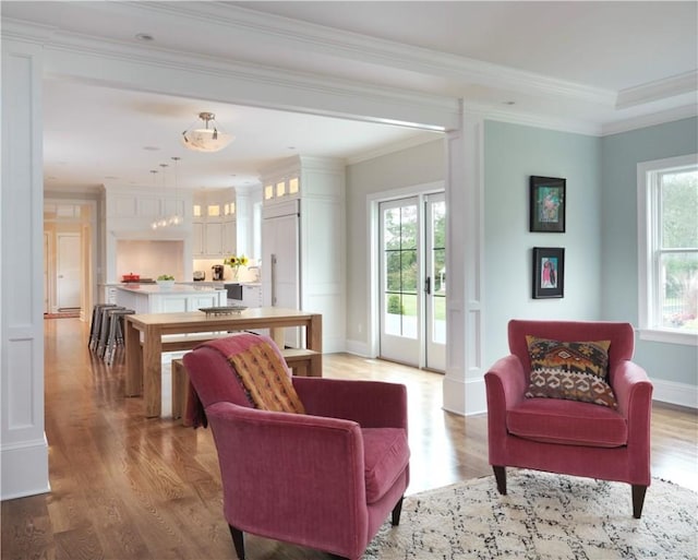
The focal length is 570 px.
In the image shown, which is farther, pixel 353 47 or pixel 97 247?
pixel 97 247

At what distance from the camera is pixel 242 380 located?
96.1 inches

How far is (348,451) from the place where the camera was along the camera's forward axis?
6.77 ft

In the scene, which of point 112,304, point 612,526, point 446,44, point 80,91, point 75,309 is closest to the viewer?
point 612,526

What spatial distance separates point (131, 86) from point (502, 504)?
3.16m

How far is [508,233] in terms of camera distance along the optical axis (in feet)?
16.4

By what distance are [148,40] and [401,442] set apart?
2.65 metres

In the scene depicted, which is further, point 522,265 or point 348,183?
point 348,183

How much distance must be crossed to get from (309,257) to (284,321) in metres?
2.72

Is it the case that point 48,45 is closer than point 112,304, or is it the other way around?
point 48,45

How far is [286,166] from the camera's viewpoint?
7.86 meters

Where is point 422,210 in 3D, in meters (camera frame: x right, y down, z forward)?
(0.84, -0.80, 6.51)

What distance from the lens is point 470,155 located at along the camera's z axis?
15.5 ft

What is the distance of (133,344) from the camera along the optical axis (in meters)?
5.31

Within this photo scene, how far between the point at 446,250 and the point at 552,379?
188 cm

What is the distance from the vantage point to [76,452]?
373 cm

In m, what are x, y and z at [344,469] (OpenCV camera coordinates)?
(-0.02, 0.69, 2.08)

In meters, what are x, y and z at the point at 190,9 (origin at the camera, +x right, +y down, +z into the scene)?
(-0.86, -1.47, 3.09)

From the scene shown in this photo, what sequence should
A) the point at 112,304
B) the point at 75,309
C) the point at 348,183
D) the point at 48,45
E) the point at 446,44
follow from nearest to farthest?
the point at 48,45 → the point at 446,44 → the point at 348,183 → the point at 112,304 → the point at 75,309

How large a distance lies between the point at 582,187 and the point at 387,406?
375 centimetres

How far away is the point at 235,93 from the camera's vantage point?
3727 millimetres

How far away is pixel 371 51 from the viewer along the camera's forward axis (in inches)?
145

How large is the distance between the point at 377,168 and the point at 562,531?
522 cm
